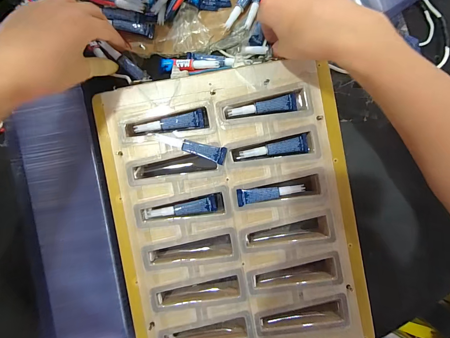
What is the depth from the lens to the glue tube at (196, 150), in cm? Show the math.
Edges: (155, 137), (227, 153)
True size parallel to the image plane ~ 8.3 cm
Apparent size = sqrt((227 - 155)**2 + (153 - 137)**2) = 74 px
Focal length ~ 250 px
Distance = focal length * true size / apparent size = 250 * 8.3 / 74 = 28.0 cm
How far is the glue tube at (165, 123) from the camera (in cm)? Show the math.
Edges: (133, 132), (205, 117)
True size parallel to the image plane ~ 8.6 cm
Apparent size = sqrt((205 - 133)**2 + (132 - 117)**2) = 74 px
Distance = focal length * true size / apparent size = 250 * 8.6 / 74 = 29.1 cm
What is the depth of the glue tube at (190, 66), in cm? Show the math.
Edges: (160, 65), (220, 65)
True size parallel to the image plane ~ 7.4 cm
Apparent size = 220 - 160 = 60 px
Distance = focal length * true size / apparent size = 250 * 7.4 / 60 = 30.8 cm
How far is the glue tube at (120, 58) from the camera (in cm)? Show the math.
Edges: (97, 41), (146, 80)
True size parallel to the image plane ~ 7.9 cm
Apparent size = sqrt((146 - 97)**2 + (80 - 41)**2) = 63 px
Distance = focal length * true size / apparent size = 250 * 7.9 / 63 = 31.3 cm
